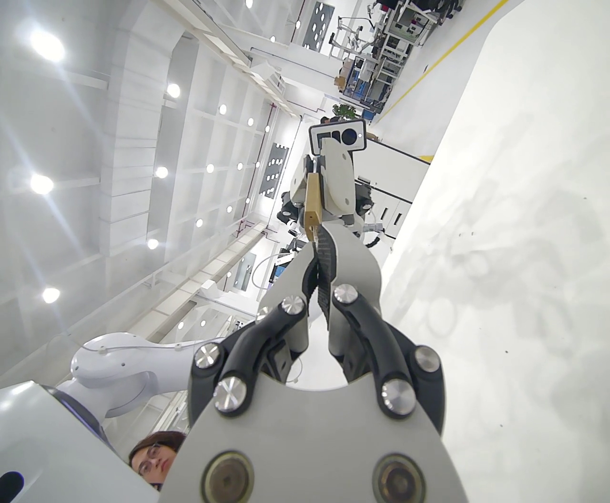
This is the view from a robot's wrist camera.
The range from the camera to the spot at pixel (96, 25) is 239 cm.
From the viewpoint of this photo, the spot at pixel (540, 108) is 24 cm away.
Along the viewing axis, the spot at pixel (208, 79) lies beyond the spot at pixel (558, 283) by 420 cm.
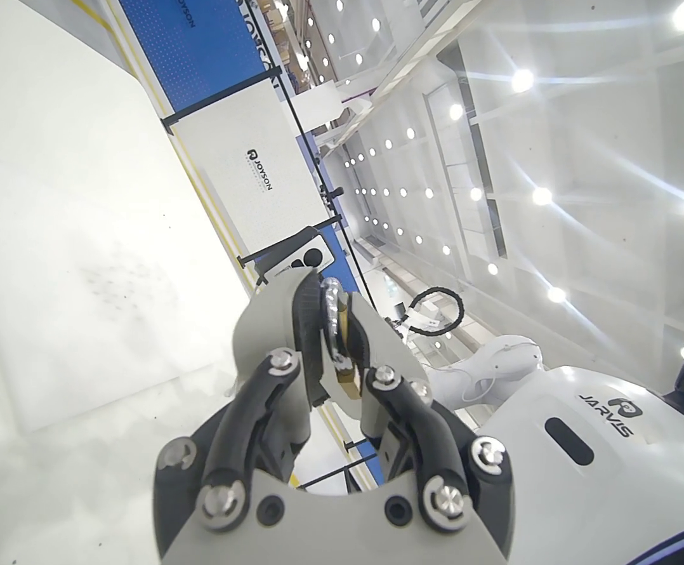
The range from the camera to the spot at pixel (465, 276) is 630 cm.
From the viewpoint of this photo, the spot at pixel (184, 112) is 285 cm away.
